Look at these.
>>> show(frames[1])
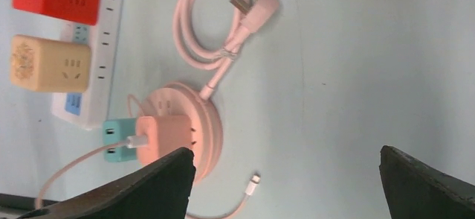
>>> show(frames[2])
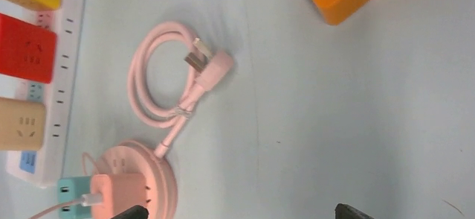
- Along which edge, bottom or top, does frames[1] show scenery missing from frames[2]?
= bottom
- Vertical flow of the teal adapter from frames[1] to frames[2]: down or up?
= down
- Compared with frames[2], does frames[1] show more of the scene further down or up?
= down
